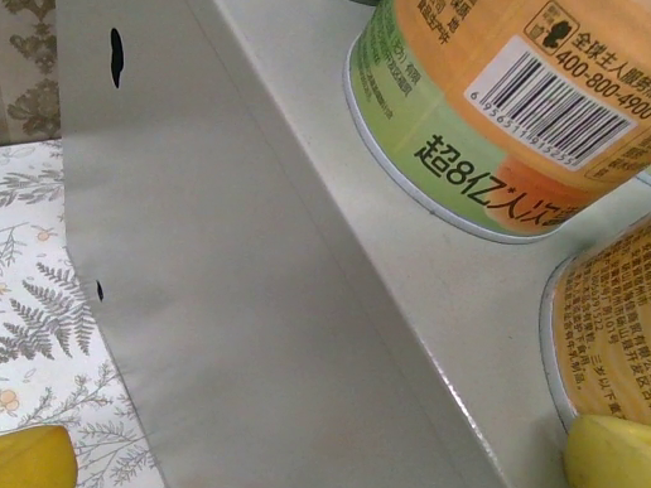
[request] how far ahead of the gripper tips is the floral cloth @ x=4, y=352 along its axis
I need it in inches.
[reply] 9.4
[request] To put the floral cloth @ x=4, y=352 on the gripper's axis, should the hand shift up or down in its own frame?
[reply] down
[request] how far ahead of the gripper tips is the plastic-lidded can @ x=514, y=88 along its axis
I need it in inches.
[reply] 0.8
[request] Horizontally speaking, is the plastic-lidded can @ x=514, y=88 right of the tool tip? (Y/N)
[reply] Y
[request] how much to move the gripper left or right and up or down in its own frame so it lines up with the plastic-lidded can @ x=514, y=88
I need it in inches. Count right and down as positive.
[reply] 1.3, -2.5
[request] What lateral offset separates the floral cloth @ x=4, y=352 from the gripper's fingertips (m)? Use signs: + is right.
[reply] -0.239
